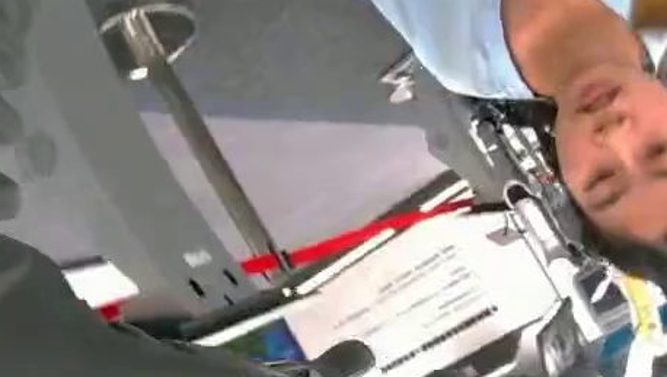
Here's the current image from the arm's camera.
The distance between the lens and pixel (60, 188) is 1.5 metres.
The 3D distance between pixel (108, 232) and pixel (235, 315) comes to 0.3 metres.
Along the camera's viewing axis, pixel (125, 140) is 1.5 metres out.
Measured in 3D, the distance from pixel (56, 166) to pixel (107, 237) is 0.2 metres.
Along the camera's viewing axis, pixel (44, 99) is 1.4 metres out.
The camera sees pixel (56, 166) at a depth of 1.5 metres.
